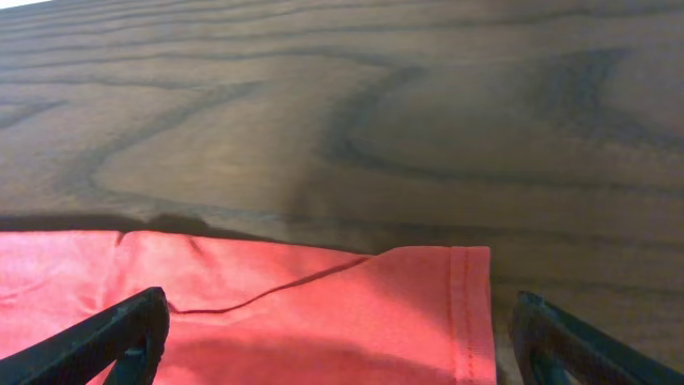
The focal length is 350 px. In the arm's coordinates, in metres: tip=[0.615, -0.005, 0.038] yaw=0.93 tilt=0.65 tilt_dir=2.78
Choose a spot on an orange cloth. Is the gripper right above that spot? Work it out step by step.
Orange cloth: at (295, 314)
Where the gripper would land: (360, 301)
Error right in the image ~ -0.027 m
Error up in the image ~ -0.006 m
Image right, in the arm's axes = (cos(yaw), sin(yaw)) = (cos(0.93), sin(0.93)) = (0.598, 0.802)
Image up, in the arm's axes = (-sin(yaw), cos(yaw)) = (-0.802, 0.598)
Move = error right * image right + error up * image up = -0.027 * (0.598, 0.802) + (-0.006) * (-0.802, 0.598) = (-0.011, -0.025) m
New position = tip + move = (0.615, -0.005) + (-0.011, -0.025) = (0.604, -0.030) m
Length of the move = sqrt((-0.011)**2 + (-0.025)**2) = 0.027 m
Lined up (within 0.02 m)? 0.027 >= 0.02, so no
